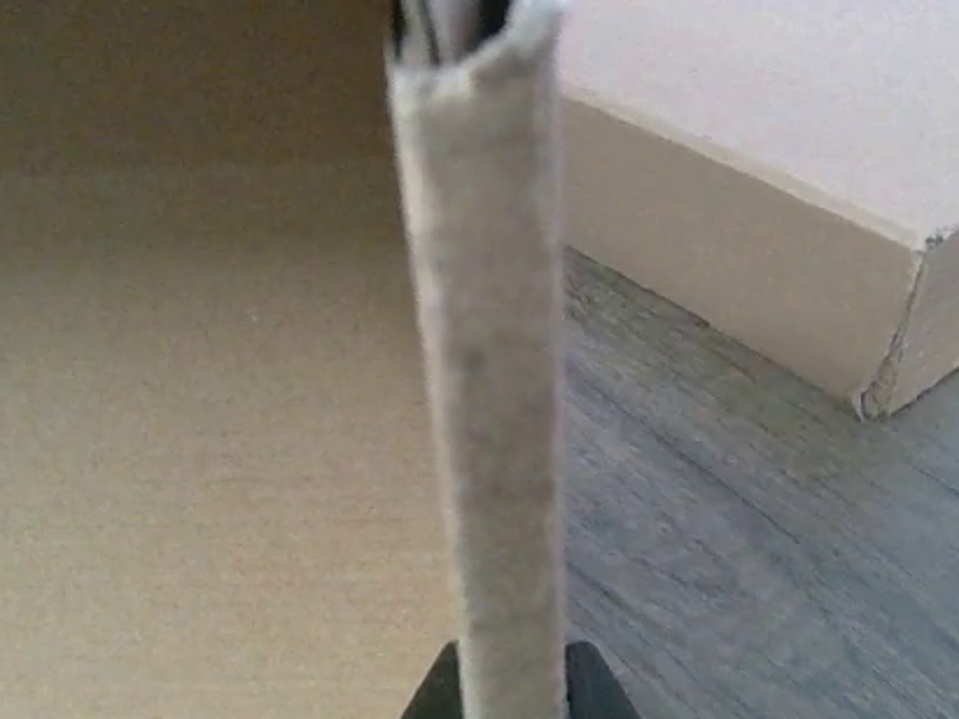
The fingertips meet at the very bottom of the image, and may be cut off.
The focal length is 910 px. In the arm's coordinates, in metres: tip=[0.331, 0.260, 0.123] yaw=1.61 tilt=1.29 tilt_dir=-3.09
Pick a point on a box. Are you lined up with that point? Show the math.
Box: at (110, 610)
Where the gripper would land if lowered vertically: below the image
Error right in the image: about -0.052 m
Error up in the image: about 0.017 m
Image right, in the arm's axes = (cos(yaw), sin(yaw)) = (cos(1.61), sin(1.61)) = (-0.039, 0.999)
Image up, in the arm's axes = (-sin(yaw), cos(yaw)) = (-0.999, -0.039)
Move = error right * image right + error up * image up = -0.052 * (-0.039, 0.999) + 0.017 * (-0.999, -0.039) = (-0.015, -0.053) m
New position = tip + move = (0.331, 0.260) + (-0.015, -0.053) = (0.316, 0.207) m
Length of the move = sqrt((-0.015)^2 + (-0.053)^2) = 0.055 m
Lined up (within 0.02 m)? 0.055 >= 0.02, so no
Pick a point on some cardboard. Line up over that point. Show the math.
Cardboard: at (857, 115)
Where the gripper would land if lowered vertically: below the image
Error right in the image: about 0.102 m
Error up in the image: about 0.208 m
Image right, in the arm's axes = (cos(yaw), sin(yaw)) = (cos(1.61), sin(1.61)) = (-0.039, 0.999)
Image up, in the arm's axes = (-sin(yaw), cos(yaw)) = (-0.999, -0.039)
Move = error right * image right + error up * image up = 0.102 * (-0.039, 0.999) + 0.208 * (-0.999, -0.039) = (-0.212, 0.094) m
New position = tip + move = (0.331, 0.260) + (-0.212, 0.094) = (0.119, 0.354) m
Length of the move = sqrt((-0.212)^2 + 0.094^2) = 0.232 m
Already lined up (within 0.02 m)? 0.232 >= 0.02, so no
